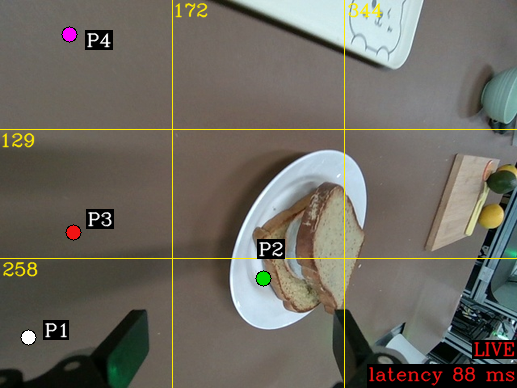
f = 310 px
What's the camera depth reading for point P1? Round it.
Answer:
23 centimeters
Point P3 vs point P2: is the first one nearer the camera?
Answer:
yes
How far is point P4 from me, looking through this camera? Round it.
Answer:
19 centimeters
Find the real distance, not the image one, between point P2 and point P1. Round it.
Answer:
22 centimeters
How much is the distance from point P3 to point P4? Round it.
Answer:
13 centimeters
